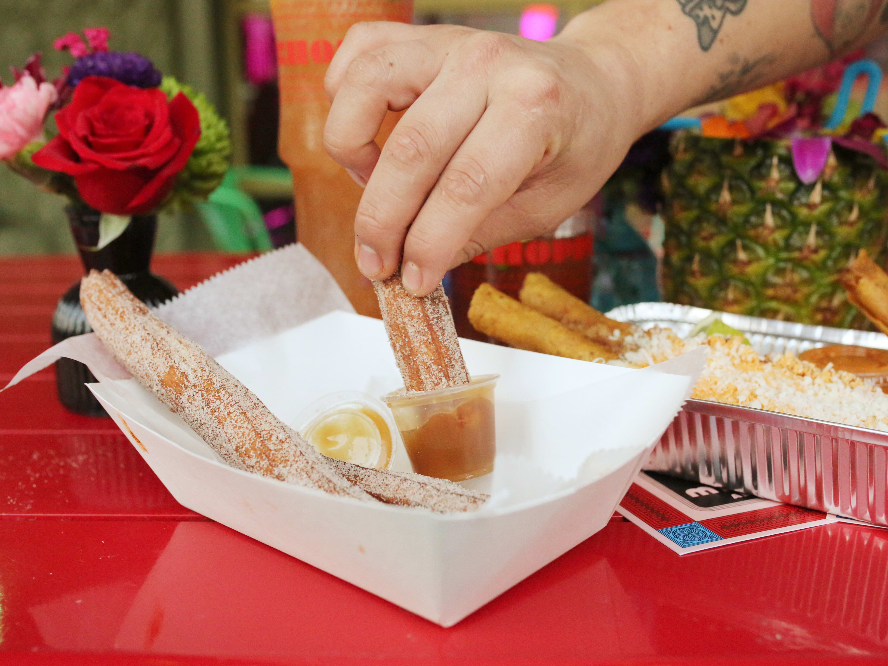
| depth of the black vase at [126, 269] | 17.4in |
